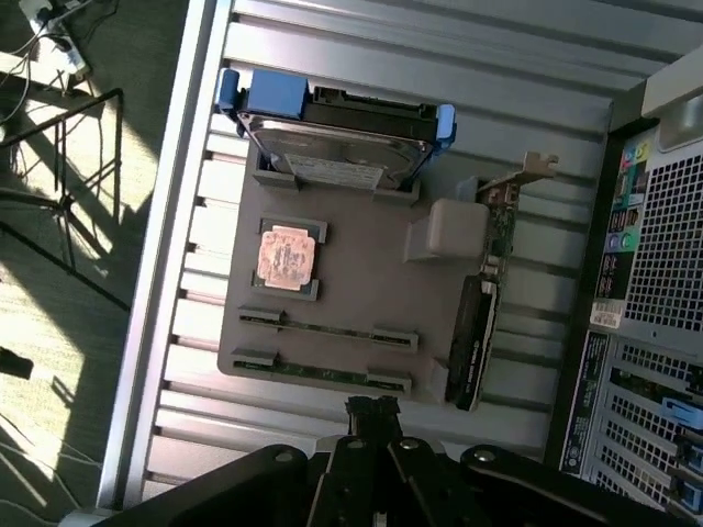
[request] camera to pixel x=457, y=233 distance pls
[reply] about 224 mm
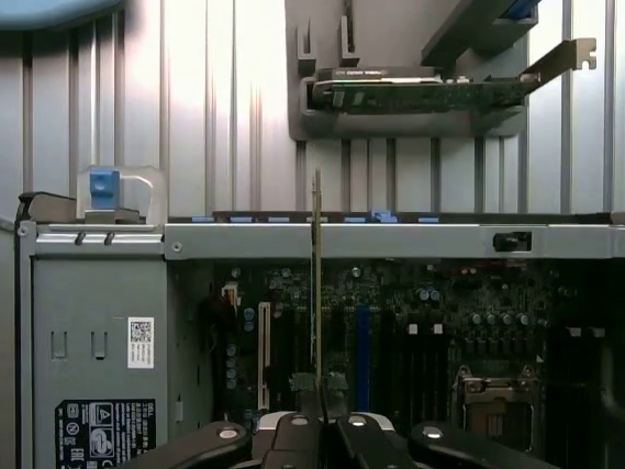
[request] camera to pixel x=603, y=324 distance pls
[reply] about 374 mm
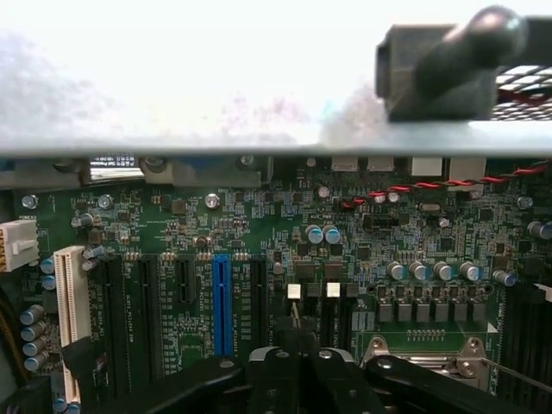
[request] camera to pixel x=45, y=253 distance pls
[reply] about 189 mm
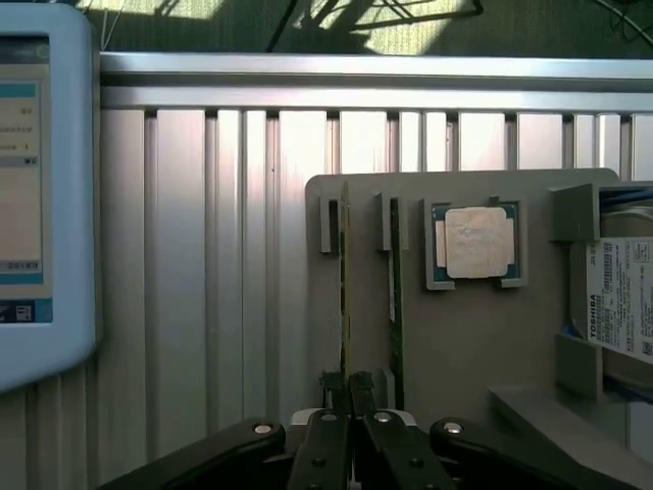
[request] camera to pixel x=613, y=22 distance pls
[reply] about 1109 mm
